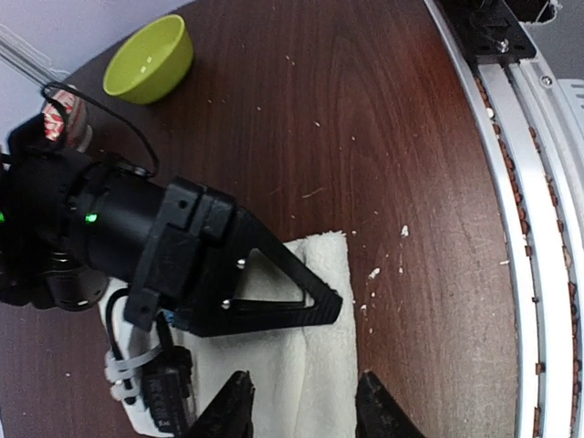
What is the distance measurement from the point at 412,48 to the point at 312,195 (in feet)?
0.524

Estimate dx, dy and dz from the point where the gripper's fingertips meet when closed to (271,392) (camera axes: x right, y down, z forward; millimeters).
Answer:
(-20, 57, 91)

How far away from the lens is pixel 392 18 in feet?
0.782

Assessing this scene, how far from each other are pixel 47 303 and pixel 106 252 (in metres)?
0.113

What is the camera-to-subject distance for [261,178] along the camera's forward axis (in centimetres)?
22.9

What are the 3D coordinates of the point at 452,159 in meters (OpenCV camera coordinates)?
(0.105, -0.047, 0.190)

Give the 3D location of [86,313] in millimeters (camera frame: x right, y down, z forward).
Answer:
(-219, 87, 254)

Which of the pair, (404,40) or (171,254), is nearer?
(171,254)

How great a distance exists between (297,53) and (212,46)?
116 mm

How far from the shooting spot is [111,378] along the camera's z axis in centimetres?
12.6

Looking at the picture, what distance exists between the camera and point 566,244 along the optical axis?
150 mm

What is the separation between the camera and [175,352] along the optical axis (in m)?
0.163

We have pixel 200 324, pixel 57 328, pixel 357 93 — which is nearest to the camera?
pixel 200 324

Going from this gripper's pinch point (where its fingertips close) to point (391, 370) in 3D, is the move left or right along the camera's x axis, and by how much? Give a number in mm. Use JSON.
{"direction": "right", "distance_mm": 55}

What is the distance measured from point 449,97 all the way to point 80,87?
0.544 metres

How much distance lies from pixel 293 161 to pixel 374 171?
0.200ft

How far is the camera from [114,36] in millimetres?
439

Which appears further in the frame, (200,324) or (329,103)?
(329,103)

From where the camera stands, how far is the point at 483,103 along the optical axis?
192 mm

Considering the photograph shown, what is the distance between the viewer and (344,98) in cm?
22.7

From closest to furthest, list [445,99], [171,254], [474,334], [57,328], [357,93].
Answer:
[171,254] → [474,334] → [445,99] → [357,93] → [57,328]

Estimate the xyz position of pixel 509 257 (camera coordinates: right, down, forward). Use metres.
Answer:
(0.132, 0.019, 0.162)

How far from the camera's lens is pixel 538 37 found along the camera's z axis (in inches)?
7.23

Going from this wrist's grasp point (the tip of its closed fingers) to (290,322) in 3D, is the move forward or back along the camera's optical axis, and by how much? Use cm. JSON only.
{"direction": "forward", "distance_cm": 6.5}

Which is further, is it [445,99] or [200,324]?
[445,99]

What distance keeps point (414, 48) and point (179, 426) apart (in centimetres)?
32.4

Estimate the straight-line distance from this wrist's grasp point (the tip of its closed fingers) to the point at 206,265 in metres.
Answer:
0.070
